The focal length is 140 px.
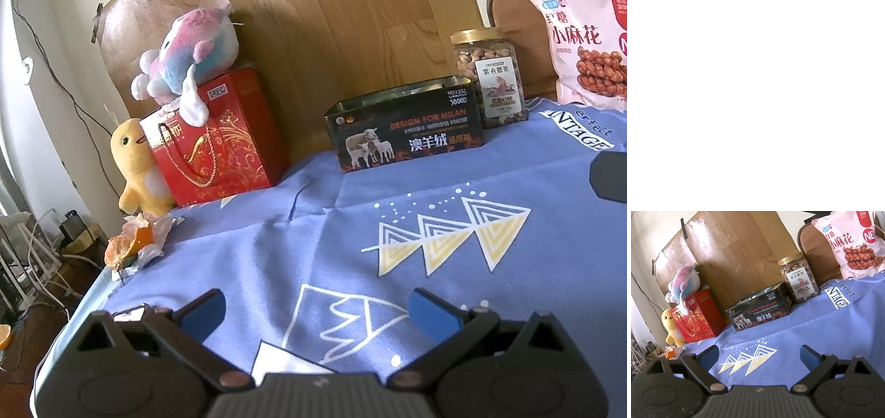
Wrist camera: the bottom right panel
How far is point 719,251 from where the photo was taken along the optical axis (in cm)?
52.1

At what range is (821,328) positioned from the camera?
238mm

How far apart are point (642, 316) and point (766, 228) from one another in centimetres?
84.1

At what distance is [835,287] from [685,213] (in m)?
0.71

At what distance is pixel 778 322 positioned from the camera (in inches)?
14.84

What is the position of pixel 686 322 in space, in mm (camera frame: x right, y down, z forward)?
(-322, 35, 569)

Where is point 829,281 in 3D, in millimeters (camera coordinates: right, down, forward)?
(248, -114, 430)

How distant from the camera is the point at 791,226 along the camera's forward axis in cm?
42.6

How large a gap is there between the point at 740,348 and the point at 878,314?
0.999ft

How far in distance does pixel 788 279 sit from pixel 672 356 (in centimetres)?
54.0

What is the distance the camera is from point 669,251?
1.893ft

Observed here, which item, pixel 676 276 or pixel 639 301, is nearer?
pixel 676 276

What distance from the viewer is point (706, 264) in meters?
0.56

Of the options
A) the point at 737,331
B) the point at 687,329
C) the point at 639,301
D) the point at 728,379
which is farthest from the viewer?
the point at 639,301

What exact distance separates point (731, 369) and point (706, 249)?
499 mm

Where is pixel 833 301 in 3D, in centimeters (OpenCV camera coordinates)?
(18.4, -2.9, 30.2)

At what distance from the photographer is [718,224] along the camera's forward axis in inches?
18.41

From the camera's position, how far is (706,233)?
0.49m

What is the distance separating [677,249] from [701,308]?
357mm

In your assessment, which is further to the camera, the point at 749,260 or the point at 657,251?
the point at 657,251

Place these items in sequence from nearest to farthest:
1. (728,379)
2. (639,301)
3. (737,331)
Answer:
(728,379)
(737,331)
(639,301)

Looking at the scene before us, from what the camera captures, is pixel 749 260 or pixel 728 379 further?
pixel 749 260

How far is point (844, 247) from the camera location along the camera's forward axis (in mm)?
324
